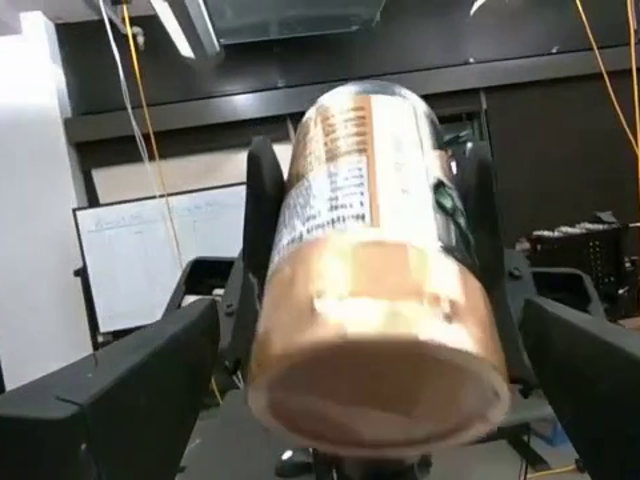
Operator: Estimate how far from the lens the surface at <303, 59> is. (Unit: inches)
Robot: 160.7 inches
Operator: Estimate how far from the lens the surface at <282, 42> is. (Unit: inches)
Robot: 160.6 inches
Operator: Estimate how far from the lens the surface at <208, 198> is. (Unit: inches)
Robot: 133.8 inches
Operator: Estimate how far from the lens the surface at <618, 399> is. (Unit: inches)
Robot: 2.9 inches
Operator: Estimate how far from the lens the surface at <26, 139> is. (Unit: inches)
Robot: 129.7 inches
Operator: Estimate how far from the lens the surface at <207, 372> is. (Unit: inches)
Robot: 3.8 inches
